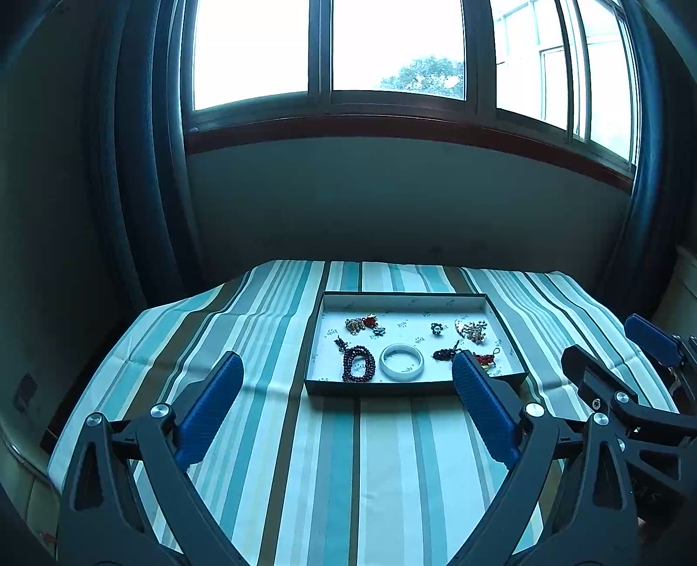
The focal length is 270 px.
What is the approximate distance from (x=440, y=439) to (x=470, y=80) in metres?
1.092

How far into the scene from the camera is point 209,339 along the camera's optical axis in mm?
433

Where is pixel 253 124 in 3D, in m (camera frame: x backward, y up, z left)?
(-0.710, 0.507, 0.305)

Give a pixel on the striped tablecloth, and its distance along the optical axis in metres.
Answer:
(305, 457), 0.267 metres

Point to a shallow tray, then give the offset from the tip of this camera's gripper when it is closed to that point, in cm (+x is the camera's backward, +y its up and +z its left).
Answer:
(407, 328), offset (-33.6, -4.7, -10.4)

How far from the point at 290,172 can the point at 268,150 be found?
0.352 ft

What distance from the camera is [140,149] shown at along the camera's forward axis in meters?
0.527

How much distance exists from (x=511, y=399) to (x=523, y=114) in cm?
118.4

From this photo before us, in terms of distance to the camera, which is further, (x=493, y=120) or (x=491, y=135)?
(x=493, y=120)

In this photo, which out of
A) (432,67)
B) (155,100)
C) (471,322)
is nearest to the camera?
(471,322)

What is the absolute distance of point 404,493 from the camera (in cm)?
22.5

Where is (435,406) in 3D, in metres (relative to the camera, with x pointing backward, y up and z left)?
(-0.327, -0.170, -0.119)

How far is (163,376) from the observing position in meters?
0.347

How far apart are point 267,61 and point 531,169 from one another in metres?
1.025

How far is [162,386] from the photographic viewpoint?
0.330 m

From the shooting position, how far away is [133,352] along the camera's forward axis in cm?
37.8

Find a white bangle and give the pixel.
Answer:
(402, 368)

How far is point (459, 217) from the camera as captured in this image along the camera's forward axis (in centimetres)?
86.2

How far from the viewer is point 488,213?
845mm
